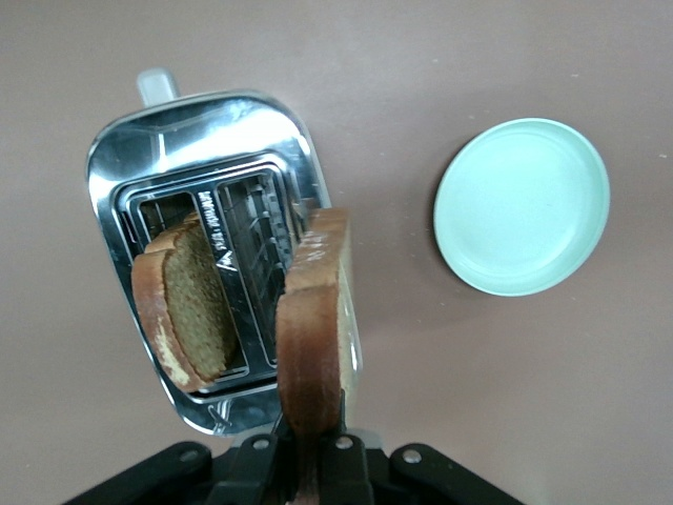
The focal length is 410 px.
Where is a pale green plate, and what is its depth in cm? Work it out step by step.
Location: (522, 204)
Edges: (522, 119), (522, 295)
Size in pixels = 295 − 119 = 176 px
Physical size ≈ 19.9 cm
Distance from the camera = focal length × physical size / size in pixels = 410 × 19.9 / 176 = 46.4 cm
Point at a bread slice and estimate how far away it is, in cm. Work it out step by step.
Location: (179, 294)
Edges: (158, 235), (208, 384)
Size in pixels = √((208 − 158)² + (384 − 235)²) = 157 px
Physical size ≈ 10.3 cm
Distance from the camera = focal length × physical size / size in pixels = 410 × 10.3 / 157 = 26.9 cm
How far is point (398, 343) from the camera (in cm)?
50.9
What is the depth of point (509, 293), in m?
0.479
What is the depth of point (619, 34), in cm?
43.2
